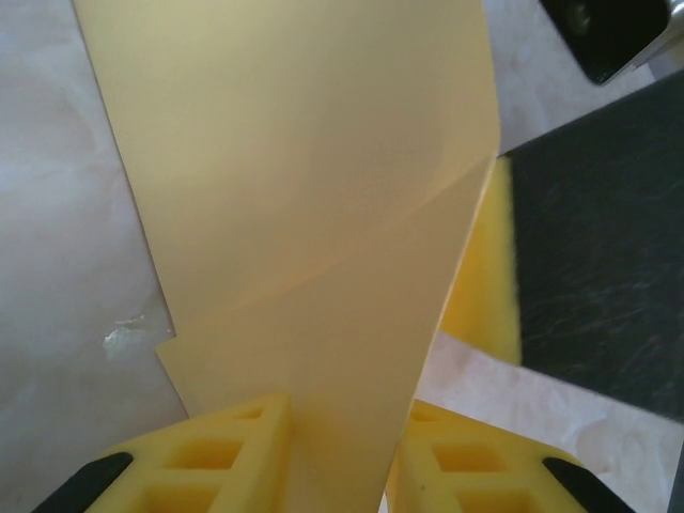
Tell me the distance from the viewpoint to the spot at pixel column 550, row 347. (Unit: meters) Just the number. 0.06
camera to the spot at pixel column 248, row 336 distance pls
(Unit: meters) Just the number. 0.10
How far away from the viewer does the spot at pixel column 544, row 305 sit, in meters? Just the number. 0.06
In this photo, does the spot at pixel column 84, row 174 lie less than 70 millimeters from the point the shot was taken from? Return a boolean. False
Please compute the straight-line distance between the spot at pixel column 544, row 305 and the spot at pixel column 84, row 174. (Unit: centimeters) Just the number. 10
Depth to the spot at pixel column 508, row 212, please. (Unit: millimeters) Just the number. 68
